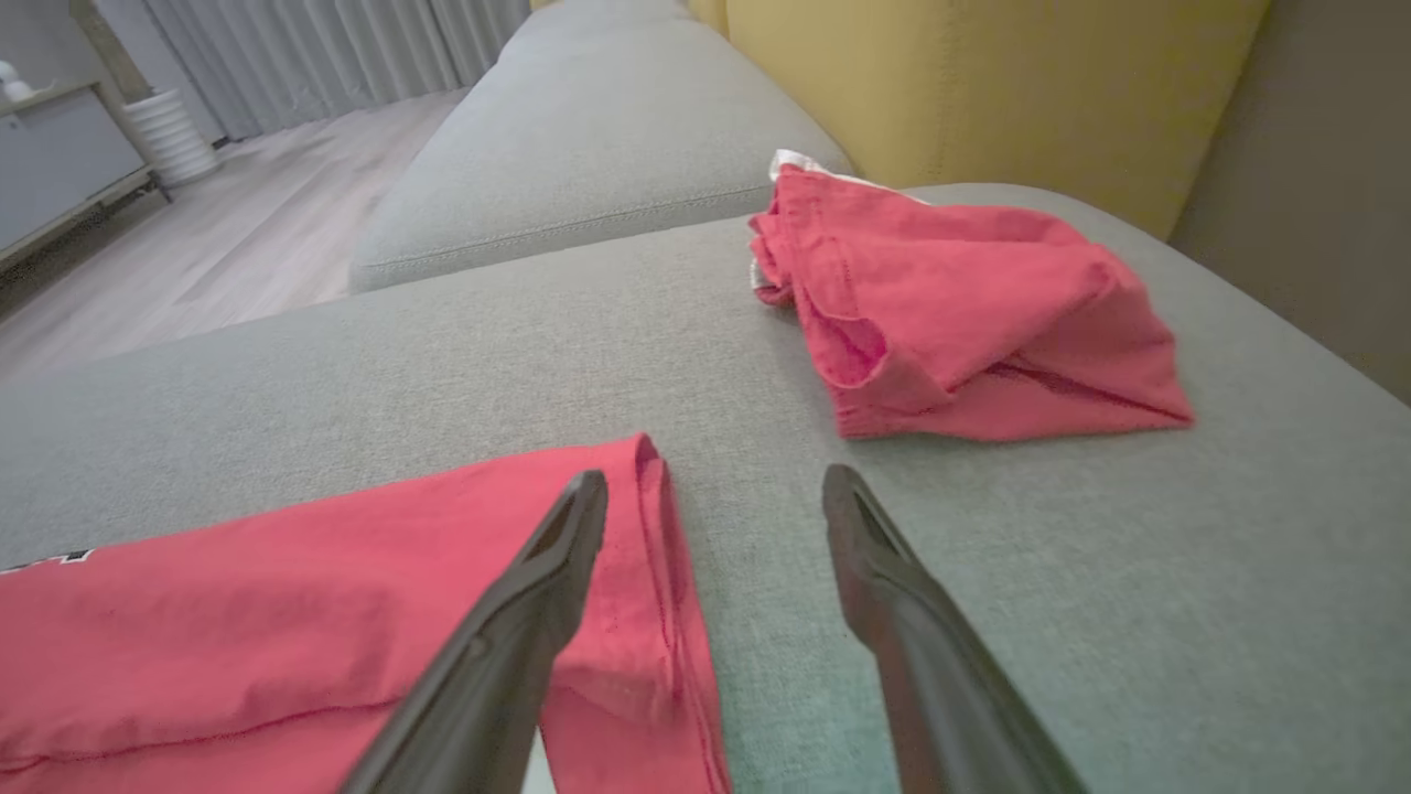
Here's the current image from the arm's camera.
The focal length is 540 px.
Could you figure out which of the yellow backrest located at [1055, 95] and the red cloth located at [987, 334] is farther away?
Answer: The yellow backrest.
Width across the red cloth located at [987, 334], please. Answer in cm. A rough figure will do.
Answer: 15 cm.
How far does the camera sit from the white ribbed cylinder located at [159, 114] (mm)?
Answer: 2294 mm.
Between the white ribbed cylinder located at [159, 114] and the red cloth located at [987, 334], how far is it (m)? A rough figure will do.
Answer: 3.62 m.
